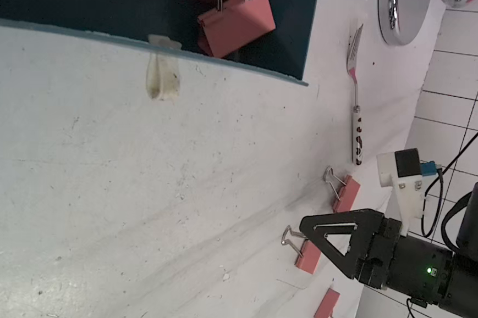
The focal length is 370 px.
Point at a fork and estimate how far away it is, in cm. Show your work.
Location: (355, 39)
Edges: (354, 162), (355, 32)
Apparent size = sqrt((355 - 354)^2 + (162 - 32)^2) = 130 px
Actual size ≈ 16.4 cm
Distance from the camera = focal length * actual size / apparent size = 370 * 16.4 / 130 = 46.7 cm
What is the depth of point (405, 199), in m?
0.412
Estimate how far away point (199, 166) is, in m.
0.282
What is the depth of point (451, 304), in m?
0.337
